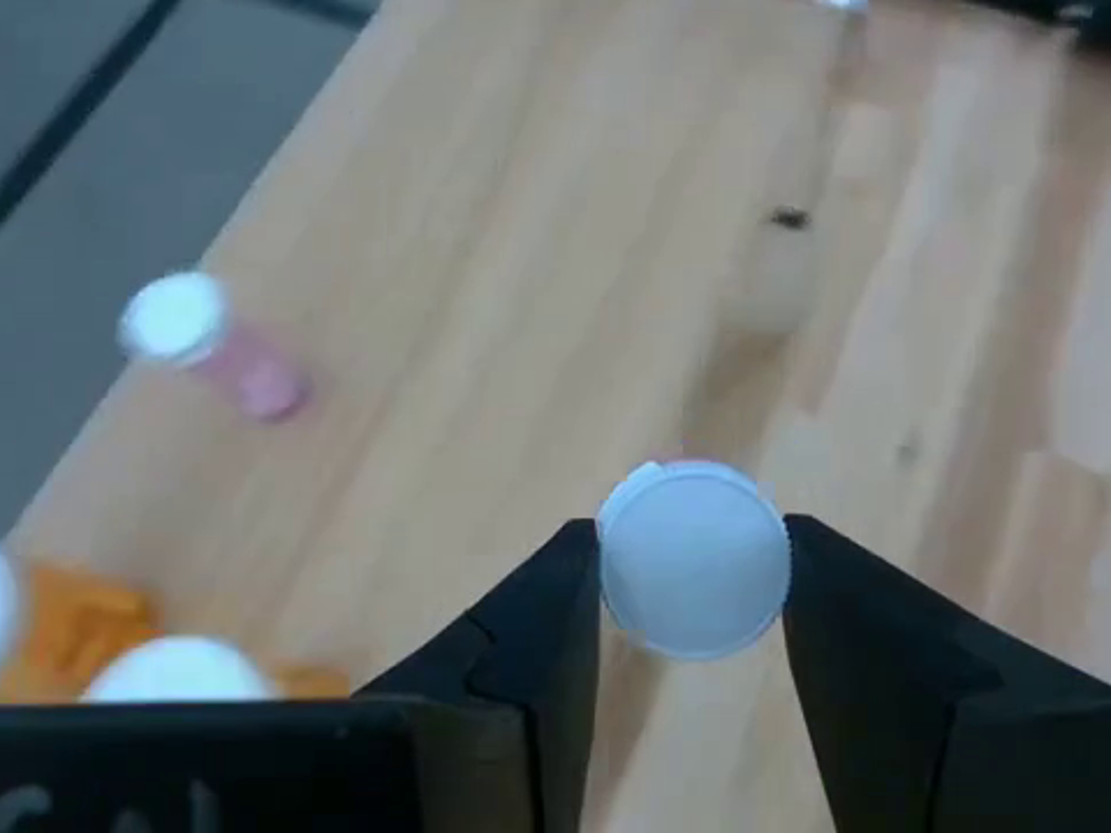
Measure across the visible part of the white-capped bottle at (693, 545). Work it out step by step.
Real size ~ 2.7 cm
Endpoints: (693, 461), (693, 660)
Apparent size = 660 - 461 = 199 px
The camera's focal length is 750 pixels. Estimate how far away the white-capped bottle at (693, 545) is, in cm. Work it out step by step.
Depth = focal length * real size / apparent size = 750 * 2.7 / 199 = 10.2 cm
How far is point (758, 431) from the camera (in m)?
0.408
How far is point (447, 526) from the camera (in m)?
0.248
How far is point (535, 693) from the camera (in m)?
0.064
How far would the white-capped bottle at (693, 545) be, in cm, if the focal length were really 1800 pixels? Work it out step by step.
Depth = focal length * real size / apparent size = 1800 * 2.7 / 199 = 24.4 cm
